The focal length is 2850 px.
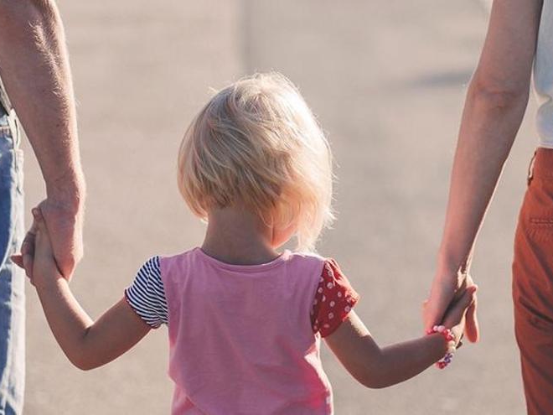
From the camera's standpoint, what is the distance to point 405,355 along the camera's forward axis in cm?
591

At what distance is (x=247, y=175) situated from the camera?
5.63 metres

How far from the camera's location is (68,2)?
31.8 metres

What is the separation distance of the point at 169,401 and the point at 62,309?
467cm

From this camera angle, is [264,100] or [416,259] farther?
[416,259]

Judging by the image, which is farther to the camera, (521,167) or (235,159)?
(521,167)

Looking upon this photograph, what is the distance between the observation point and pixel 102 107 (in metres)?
20.5

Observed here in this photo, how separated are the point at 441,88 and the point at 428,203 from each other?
5.97 meters

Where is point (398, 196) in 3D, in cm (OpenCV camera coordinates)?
(67, -6, 1565)

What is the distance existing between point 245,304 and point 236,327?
49 millimetres

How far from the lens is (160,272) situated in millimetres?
5697

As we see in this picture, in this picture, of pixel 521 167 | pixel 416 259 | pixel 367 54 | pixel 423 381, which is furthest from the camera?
pixel 367 54

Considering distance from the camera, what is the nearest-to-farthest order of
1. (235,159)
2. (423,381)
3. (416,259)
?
(235,159)
(423,381)
(416,259)

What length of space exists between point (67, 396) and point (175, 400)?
15.8 ft

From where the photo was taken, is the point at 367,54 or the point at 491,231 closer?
the point at 491,231

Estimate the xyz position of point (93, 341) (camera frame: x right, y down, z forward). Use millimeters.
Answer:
(-375, 275, 5837)

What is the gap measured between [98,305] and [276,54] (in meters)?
11.1

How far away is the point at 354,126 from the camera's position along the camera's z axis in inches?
740

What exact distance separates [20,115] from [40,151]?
0.31 feet

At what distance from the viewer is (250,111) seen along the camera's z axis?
5.74 meters

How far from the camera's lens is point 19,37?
5.98m

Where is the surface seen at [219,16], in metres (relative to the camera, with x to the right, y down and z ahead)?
(-0.59, -1.96, 29.29)

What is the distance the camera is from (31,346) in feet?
38.3
